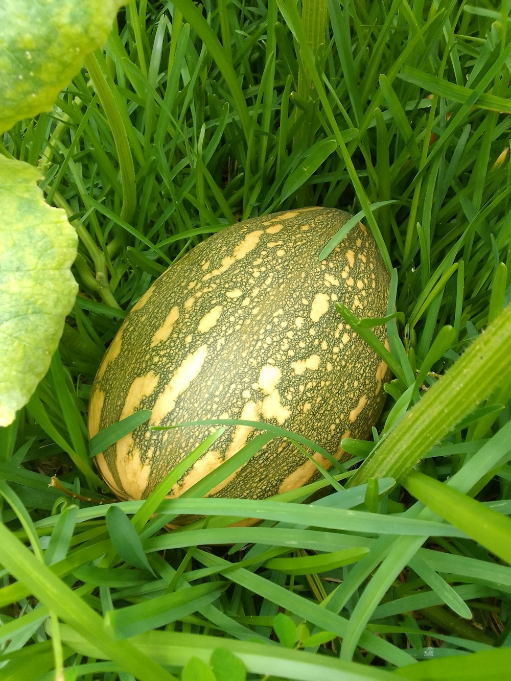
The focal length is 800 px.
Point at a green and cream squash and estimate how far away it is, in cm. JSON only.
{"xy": [246, 355], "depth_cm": 44.6}
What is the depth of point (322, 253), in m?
0.465
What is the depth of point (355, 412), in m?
0.469
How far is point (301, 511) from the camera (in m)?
0.371
